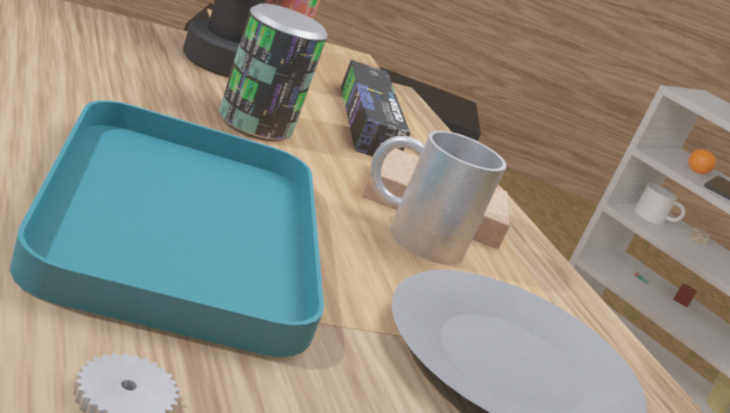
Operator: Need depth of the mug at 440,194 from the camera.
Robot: I'd say 0.723 meters.
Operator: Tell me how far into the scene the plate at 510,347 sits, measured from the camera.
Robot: It's about 0.656 meters away.
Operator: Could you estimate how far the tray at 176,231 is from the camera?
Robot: Close to 0.634 meters.
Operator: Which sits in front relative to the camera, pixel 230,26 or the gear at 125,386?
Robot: The gear at 125,386, I think.
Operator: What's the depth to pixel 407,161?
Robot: It's about 0.859 meters away.
